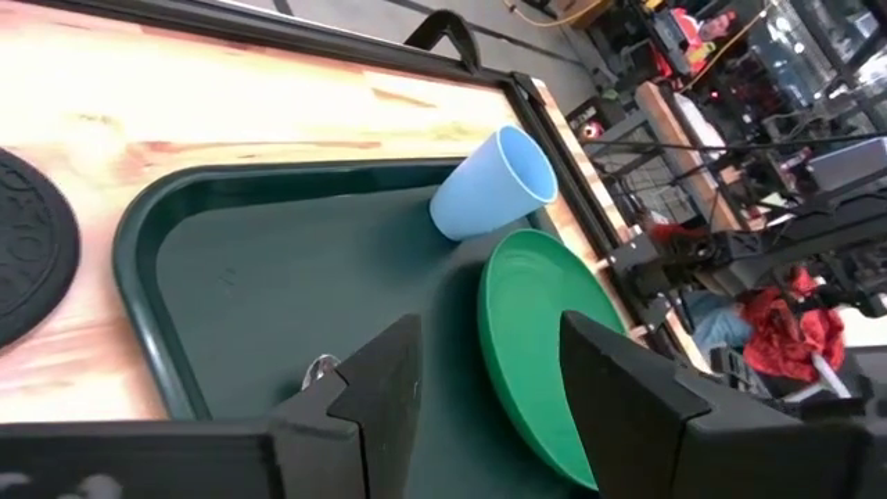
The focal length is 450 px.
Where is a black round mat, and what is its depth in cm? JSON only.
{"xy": [28, 264], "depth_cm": 19.8}
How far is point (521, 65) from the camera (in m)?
3.053
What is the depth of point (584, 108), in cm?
243.0
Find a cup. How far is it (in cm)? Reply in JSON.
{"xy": [488, 186], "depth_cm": 37.1}
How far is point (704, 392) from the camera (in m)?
0.065
